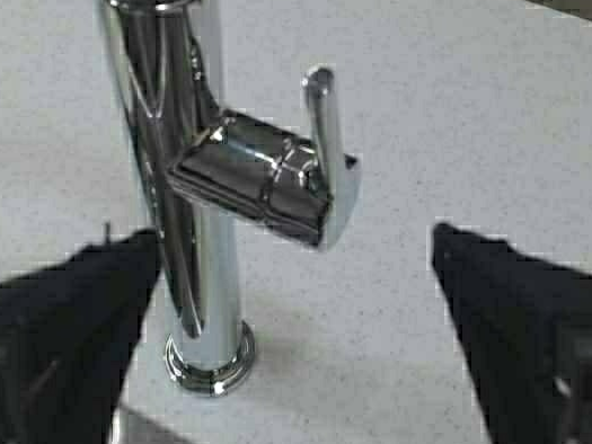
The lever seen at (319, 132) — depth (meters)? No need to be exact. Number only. 0.21
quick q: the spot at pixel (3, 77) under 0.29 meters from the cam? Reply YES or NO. NO
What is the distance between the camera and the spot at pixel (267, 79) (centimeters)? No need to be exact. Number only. 58
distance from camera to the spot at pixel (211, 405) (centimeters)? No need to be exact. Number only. 41
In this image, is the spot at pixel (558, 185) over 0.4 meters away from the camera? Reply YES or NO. YES
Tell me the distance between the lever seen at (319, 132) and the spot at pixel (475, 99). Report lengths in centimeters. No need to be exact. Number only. 39
